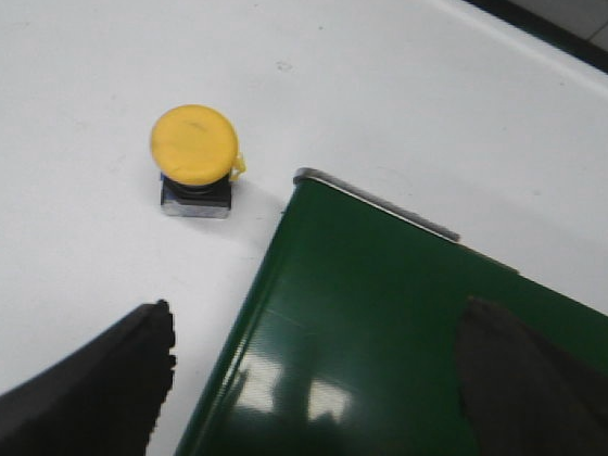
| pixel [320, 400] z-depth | 8.6 inches. |
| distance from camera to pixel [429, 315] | 9.3 inches. |
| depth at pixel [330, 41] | 13.8 inches. |
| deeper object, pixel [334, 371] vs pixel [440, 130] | Pixel [440, 130]. |
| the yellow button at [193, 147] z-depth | 9.2 inches. |
